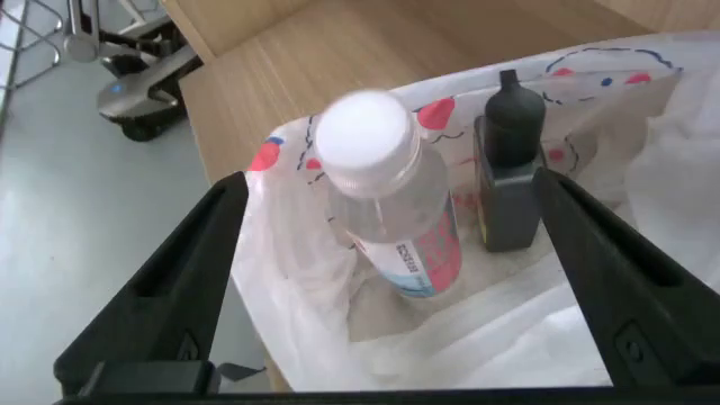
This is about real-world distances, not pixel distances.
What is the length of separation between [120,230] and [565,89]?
170.6 cm

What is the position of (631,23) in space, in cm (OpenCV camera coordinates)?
(28.7, -18.6, 38.4)

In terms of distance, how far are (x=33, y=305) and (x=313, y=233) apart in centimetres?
171.3

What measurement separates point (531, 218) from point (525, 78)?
0.293 ft

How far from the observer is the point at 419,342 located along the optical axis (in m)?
0.261

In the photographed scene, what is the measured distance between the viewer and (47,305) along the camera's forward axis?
54.80 inches

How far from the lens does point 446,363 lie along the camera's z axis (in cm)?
22.4

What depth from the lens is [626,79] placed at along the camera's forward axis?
21.4 cm

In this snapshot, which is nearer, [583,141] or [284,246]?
[284,246]

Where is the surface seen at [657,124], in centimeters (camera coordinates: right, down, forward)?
(20.8, -5.3, 25.4)

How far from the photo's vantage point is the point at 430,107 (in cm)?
24.3

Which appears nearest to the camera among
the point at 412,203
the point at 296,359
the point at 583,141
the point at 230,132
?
the point at 412,203

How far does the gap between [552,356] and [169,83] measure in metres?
1.810

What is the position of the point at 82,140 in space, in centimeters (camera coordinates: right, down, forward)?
(-144.4, -31.6, 191.1)

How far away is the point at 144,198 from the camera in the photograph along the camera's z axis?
1568mm

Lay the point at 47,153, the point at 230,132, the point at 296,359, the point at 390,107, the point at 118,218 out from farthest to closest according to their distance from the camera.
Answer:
1. the point at 47,153
2. the point at 118,218
3. the point at 230,132
4. the point at 296,359
5. the point at 390,107

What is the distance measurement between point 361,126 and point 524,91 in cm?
11.4

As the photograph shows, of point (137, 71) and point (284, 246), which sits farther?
point (137, 71)

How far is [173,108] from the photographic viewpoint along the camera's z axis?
5.514 feet

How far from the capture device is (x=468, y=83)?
237 millimetres

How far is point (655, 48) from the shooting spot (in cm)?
20.5

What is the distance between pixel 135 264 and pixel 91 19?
1.033 m

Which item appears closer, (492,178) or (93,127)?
(492,178)
